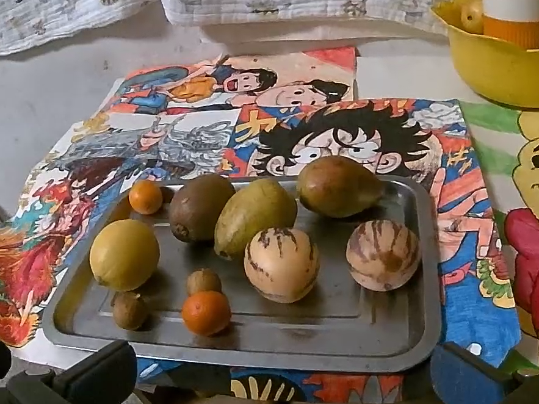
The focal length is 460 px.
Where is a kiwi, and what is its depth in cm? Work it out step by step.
Pixel: (198, 202)
Edges: (182, 241), (212, 174)
Apparent size = sqrt((212 - 182)^2 + (241 - 174)^2) = 73 px
Physical size ≈ 6.2 cm
Depth = focal length * physical size / apparent size = 460 * 6.2 / 73 = 39.1 cm
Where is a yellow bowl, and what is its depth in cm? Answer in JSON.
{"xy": [503, 72], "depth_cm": 43.4}
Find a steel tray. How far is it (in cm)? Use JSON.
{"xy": [344, 326], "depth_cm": 30.9}
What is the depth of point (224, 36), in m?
0.64
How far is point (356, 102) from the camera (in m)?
0.53
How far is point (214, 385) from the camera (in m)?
0.30
